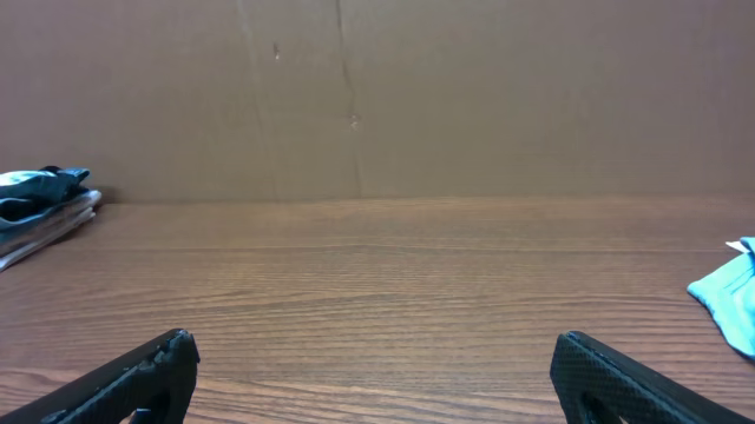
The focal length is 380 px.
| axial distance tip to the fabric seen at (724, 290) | 0.230 meters |
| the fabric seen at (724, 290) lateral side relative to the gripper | right |
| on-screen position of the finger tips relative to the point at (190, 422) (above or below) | above |
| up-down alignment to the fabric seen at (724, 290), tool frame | down 0.150 meters |
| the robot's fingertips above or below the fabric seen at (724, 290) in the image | below |
